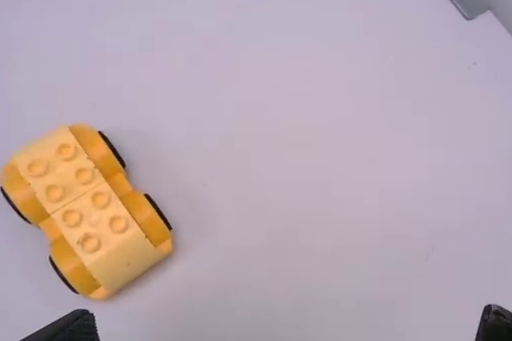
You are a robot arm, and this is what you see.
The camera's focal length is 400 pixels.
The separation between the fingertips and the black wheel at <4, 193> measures 7.4 inches.
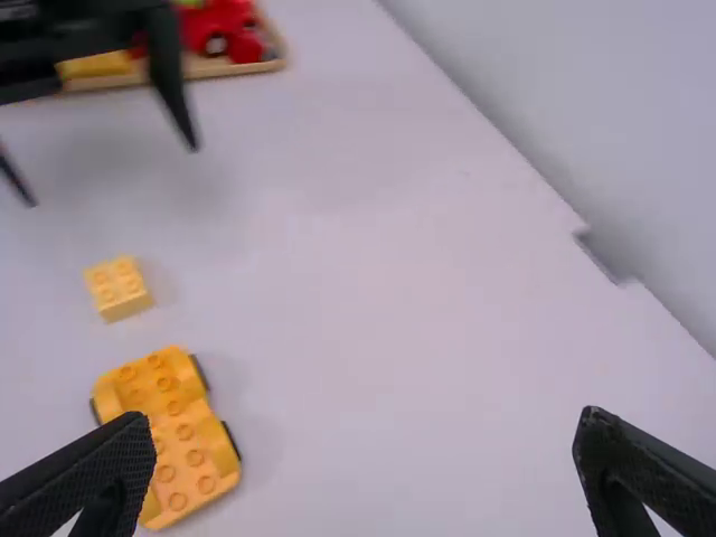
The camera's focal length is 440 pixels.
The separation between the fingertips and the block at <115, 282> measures 10.1 inches.
